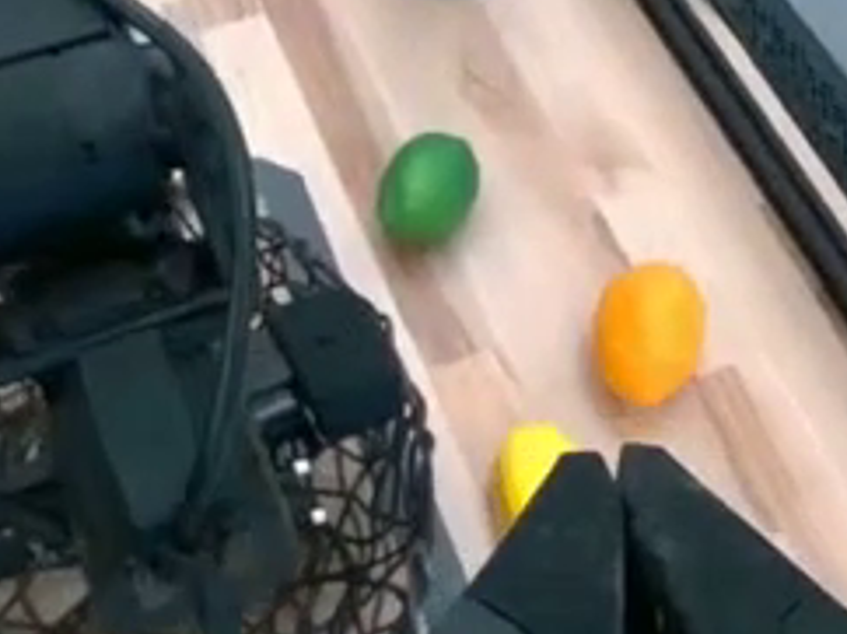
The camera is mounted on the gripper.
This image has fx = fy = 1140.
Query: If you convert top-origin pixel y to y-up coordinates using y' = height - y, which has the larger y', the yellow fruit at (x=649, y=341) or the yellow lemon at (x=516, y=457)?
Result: The yellow fruit
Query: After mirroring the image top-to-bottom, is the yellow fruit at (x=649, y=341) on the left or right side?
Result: Right
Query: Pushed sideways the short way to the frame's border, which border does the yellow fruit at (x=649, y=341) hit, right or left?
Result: Right
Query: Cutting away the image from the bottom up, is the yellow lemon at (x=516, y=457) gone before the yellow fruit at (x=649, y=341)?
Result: Yes
